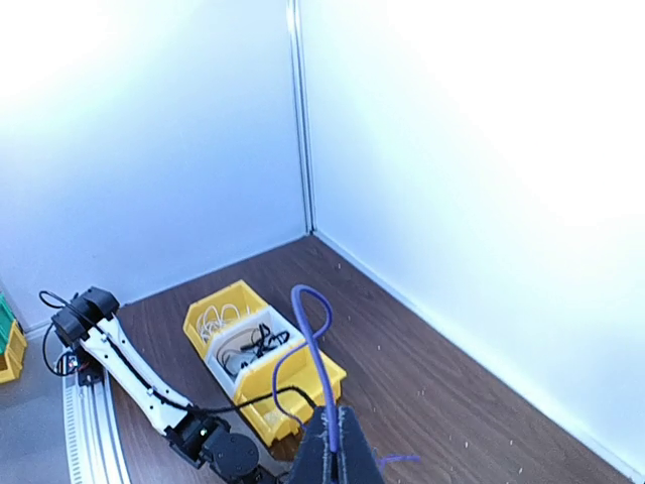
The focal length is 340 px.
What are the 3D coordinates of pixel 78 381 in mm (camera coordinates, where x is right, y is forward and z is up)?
(-569, 590, -324)

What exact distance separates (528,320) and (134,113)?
3.183 feet

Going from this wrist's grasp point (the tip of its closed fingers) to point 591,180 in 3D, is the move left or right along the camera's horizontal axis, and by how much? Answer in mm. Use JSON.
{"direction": "right", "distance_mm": 367}

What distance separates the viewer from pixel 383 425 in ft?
1.782

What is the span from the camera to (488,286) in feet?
1.991

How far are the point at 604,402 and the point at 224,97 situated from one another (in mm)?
1088

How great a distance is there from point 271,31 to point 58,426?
3.589ft

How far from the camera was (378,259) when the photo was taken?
896 millimetres

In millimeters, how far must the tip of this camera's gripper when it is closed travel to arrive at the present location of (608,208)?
484

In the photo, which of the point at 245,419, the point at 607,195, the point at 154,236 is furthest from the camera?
the point at 154,236

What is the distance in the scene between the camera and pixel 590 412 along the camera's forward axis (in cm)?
44.3

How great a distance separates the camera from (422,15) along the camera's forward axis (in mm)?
508

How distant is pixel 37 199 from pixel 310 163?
0.793 meters

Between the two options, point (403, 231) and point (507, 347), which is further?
point (403, 231)

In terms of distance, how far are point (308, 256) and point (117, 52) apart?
763 mm

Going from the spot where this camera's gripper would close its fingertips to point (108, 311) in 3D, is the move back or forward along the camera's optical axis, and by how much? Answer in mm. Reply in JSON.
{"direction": "forward", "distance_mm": 304}

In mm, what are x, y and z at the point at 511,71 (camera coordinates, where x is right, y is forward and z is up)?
(278, 422, 254)

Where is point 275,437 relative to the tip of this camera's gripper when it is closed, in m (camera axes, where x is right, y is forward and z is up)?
(-0.091, 0.426, -0.285)

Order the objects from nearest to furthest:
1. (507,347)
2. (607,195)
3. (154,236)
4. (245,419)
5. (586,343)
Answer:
1. (607,195)
2. (586,343)
3. (245,419)
4. (507,347)
5. (154,236)

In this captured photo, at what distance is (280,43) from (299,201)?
0.501m

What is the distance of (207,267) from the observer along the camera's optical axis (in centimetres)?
100.7

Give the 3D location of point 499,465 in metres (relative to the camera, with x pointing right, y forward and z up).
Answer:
(0.291, 0.442, -0.382)

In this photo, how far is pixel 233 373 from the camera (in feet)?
2.118

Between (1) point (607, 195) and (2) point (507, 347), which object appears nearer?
(1) point (607, 195)

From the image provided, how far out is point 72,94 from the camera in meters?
0.592

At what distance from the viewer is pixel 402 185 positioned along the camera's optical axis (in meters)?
0.728
